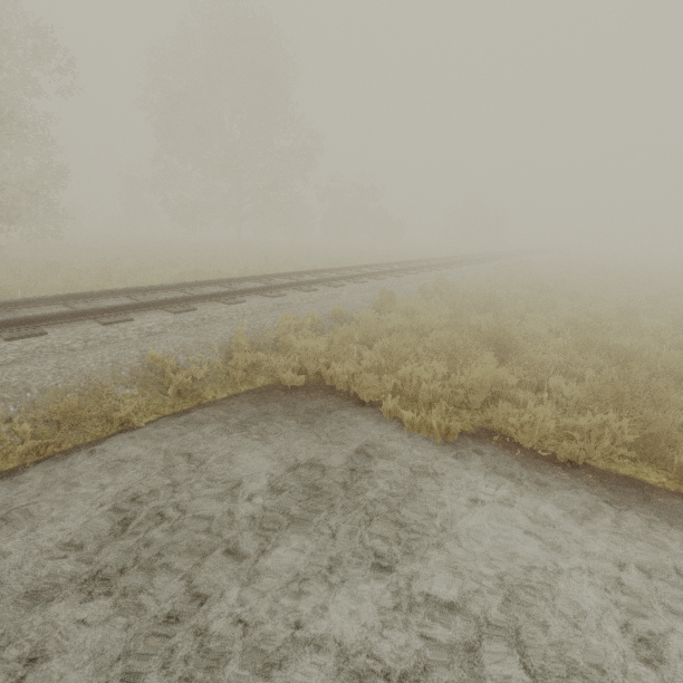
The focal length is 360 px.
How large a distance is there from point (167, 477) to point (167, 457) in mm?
348

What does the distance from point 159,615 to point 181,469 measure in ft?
4.99

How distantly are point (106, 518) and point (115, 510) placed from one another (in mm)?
93

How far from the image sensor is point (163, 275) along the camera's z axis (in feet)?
39.4

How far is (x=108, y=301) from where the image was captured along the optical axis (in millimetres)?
7611

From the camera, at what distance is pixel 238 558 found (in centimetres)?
289

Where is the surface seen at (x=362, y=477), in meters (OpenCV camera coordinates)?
(0.22, 1.46, 3.85)

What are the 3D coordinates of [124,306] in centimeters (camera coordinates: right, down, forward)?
(-398, -64, 654)

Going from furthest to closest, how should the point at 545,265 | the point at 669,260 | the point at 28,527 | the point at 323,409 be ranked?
the point at 669,260, the point at 545,265, the point at 323,409, the point at 28,527

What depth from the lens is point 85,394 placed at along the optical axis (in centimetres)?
408

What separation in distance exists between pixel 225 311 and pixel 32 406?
3754 mm

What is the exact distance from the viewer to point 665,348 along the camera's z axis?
733 centimetres

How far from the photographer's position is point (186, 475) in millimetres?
3732

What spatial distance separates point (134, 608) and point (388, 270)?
12.4 metres

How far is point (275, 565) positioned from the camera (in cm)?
287

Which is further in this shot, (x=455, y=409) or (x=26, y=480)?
(x=455, y=409)

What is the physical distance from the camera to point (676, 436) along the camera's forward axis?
3.84 metres

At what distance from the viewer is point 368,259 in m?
20.5

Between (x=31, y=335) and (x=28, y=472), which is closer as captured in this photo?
(x=28, y=472)

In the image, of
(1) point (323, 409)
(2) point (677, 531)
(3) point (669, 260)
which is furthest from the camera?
(3) point (669, 260)

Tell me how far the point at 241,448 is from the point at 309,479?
962 millimetres

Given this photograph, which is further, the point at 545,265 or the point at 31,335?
the point at 545,265

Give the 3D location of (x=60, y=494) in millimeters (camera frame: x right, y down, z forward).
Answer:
(-2676, 1464, 3399)
